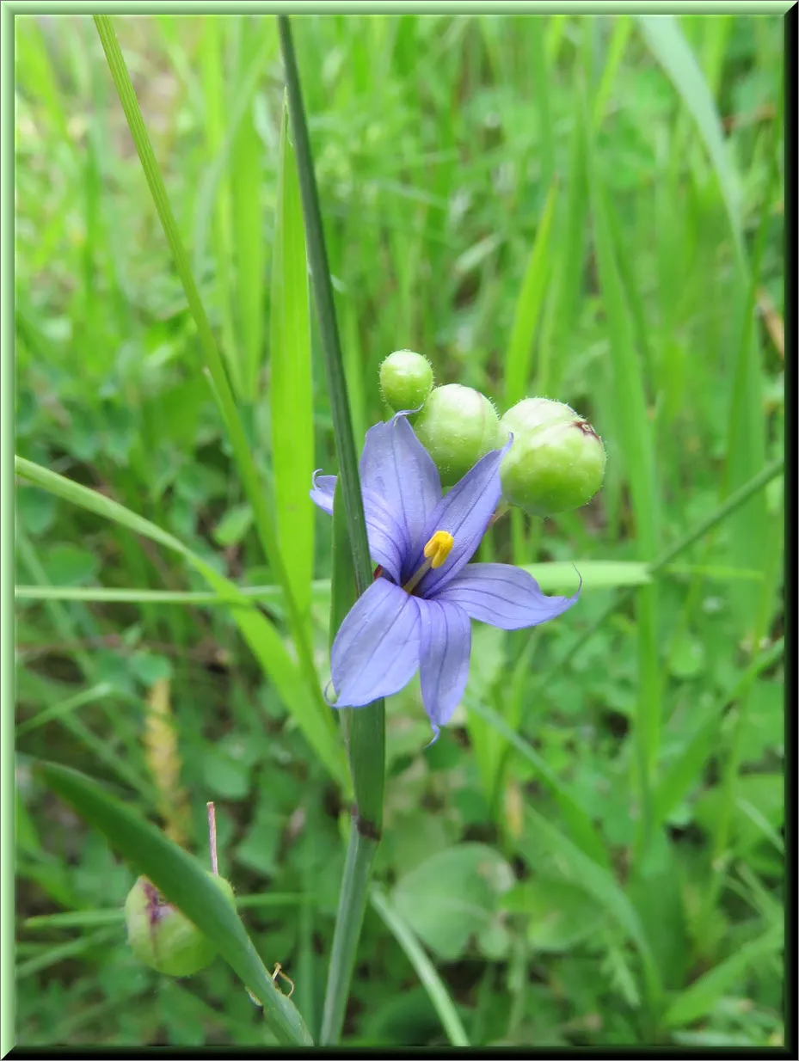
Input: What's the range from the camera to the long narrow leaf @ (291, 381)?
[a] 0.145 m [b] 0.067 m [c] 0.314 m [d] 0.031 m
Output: [b]
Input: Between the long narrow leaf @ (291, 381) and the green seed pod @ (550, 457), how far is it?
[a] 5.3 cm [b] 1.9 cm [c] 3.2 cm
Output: [b]
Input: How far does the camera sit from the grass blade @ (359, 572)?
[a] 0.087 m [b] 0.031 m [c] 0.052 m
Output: [c]
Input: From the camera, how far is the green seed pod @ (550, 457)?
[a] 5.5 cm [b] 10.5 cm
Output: [a]
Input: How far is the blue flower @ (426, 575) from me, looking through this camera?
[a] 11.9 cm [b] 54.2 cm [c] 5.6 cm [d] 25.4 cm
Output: [c]
